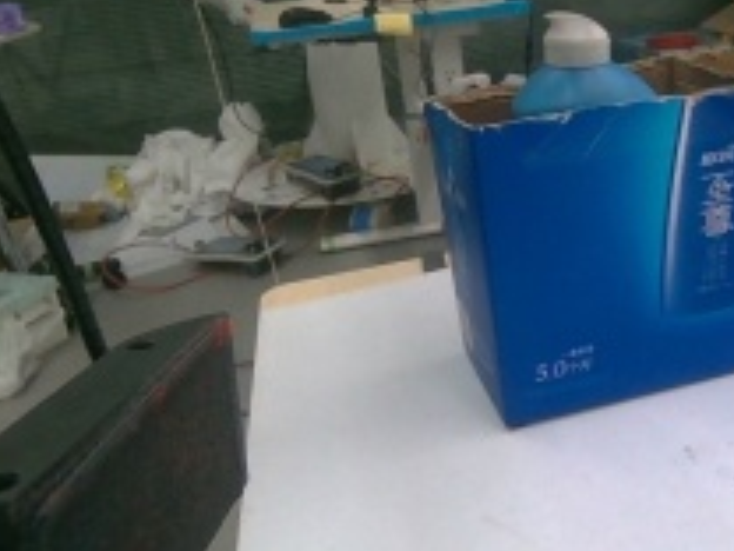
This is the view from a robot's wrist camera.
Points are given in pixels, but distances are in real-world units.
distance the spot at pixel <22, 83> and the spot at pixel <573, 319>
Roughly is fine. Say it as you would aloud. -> Three hundred thirty-seven centimetres.
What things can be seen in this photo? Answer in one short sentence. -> There is a blue cardboard box with a blue, white-topped bottle in it, a dark angular object at the lower left, and a background clutter of white material, cables and small dark devices.
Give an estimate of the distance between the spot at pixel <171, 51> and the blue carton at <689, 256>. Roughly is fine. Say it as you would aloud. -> Three hundred twenty-six centimetres.
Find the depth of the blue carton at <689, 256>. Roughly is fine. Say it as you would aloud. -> Forty-three centimetres.
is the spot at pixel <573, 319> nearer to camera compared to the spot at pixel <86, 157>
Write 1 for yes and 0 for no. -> 1
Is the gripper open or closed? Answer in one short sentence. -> It can't be told from this photo, since only one dark part that may belong to the gripper is in view.
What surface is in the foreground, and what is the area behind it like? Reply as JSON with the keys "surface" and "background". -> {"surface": "white tabletop", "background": "cluttered area with cables and white material in front of a dark green backdrop"}
